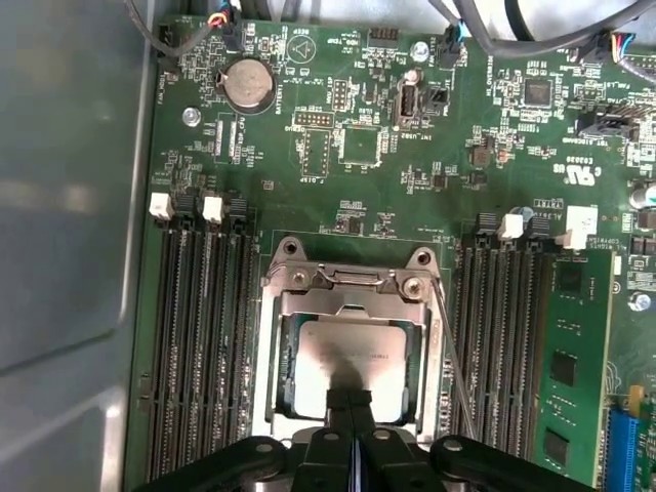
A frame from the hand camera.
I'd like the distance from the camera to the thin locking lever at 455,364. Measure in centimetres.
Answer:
16.8 cm
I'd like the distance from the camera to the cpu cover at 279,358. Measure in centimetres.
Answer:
16.7 cm
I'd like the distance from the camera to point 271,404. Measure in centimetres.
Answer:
16.7 cm
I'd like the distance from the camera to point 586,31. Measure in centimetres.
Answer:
16.4 cm
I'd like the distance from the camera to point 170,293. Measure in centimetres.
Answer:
16.8 cm
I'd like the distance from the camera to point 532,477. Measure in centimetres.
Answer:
9.4 cm
